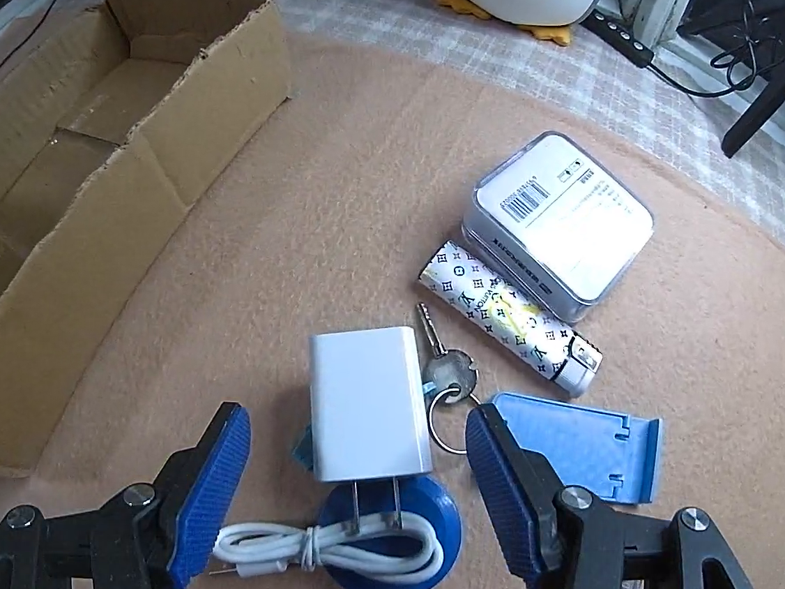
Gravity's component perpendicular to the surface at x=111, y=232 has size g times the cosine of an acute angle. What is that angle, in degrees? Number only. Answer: 86
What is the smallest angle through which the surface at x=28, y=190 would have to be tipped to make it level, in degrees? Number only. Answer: 1
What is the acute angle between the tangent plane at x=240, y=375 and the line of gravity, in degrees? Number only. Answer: 90
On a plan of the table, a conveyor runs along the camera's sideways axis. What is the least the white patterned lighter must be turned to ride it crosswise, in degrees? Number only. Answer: 56
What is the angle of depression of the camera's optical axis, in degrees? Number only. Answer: 66
